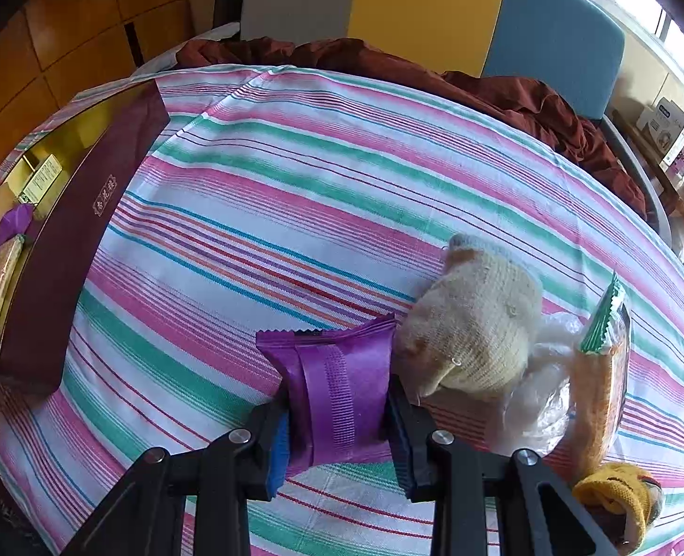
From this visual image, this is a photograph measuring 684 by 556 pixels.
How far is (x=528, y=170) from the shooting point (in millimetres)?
222

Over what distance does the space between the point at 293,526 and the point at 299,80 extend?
14.73 inches

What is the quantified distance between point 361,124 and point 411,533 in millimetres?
280

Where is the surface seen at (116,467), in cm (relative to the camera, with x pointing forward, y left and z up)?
(8.9, 11.6, -9.2)

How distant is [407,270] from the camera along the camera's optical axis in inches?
6.10

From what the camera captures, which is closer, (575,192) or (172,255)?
(172,255)

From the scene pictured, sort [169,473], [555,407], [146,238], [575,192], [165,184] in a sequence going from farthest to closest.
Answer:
1. [575,192]
2. [165,184]
3. [146,238]
4. [555,407]
5. [169,473]

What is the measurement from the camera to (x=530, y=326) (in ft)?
0.336

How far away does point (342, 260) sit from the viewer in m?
0.155

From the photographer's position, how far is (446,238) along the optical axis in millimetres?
169

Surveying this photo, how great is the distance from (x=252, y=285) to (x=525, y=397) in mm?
139

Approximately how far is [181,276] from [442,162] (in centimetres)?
20.1

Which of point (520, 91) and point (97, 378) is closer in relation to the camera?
point (97, 378)

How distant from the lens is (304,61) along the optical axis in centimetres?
30.5

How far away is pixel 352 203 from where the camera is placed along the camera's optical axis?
0.176m

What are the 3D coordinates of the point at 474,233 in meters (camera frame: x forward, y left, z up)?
(0.173, -0.086, 0.031)

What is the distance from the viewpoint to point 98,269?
0.473 ft

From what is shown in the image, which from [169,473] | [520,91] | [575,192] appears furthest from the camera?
[520,91]

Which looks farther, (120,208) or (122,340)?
(120,208)

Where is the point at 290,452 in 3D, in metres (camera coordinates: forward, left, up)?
(0.090, 0.019, -0.062)

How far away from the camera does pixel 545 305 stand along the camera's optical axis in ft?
0.502

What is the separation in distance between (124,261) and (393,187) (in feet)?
0.605

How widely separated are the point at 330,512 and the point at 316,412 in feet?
0.179
